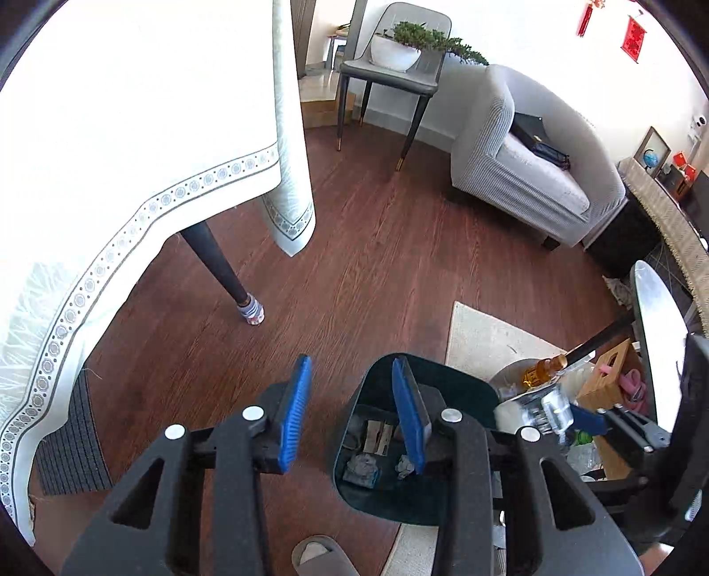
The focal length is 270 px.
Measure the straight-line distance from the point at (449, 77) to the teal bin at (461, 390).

1458 mm.

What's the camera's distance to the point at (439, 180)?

1172 mm.

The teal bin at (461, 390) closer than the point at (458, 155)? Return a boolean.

True

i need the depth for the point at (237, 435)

70 mm.

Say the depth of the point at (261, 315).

635 mm.

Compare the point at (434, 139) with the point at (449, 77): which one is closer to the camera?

The point at (449, 77).

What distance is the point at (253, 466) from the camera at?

61 mm.

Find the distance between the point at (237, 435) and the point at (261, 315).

595 mm.

